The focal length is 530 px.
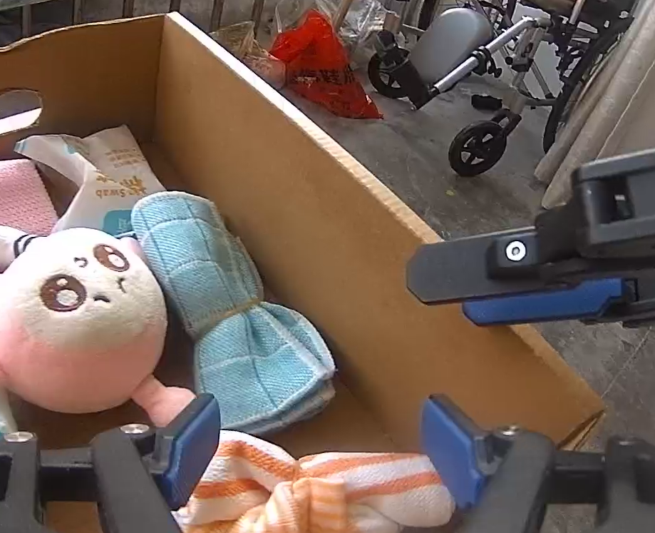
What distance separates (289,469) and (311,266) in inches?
4.69

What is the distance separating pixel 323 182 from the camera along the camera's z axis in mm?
261

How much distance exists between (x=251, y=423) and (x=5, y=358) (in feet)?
0.377

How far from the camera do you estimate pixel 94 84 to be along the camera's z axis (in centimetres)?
34.9

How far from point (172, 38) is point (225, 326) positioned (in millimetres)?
222

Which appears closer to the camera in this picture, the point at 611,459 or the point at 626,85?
the point at 611,459

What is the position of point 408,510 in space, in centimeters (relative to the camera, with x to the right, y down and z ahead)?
(3.4, 10.0, 20.0)

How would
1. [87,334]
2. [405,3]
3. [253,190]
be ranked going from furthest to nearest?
[405,3] > [253,190] > [87,334]

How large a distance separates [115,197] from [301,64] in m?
1.204

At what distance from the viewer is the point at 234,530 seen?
18.3 cm

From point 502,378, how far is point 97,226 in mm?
229

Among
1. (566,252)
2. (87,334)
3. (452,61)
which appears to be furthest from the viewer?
(452,61)

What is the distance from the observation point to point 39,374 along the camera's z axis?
200 millimetres

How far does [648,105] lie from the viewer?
41.19 inches

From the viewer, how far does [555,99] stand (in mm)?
1331

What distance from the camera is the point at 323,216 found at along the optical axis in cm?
26.9

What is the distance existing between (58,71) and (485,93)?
5.819ft

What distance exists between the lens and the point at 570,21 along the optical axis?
111.3 centimetres

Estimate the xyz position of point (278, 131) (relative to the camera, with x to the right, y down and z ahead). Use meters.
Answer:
(-0.026, -0.073, 0.280)

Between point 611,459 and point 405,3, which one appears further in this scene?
point 405,3

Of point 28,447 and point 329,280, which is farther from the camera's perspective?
point 329,280

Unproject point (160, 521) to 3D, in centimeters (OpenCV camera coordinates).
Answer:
(-2.4, 3.7, 6.8)

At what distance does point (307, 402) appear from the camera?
9.67 inches
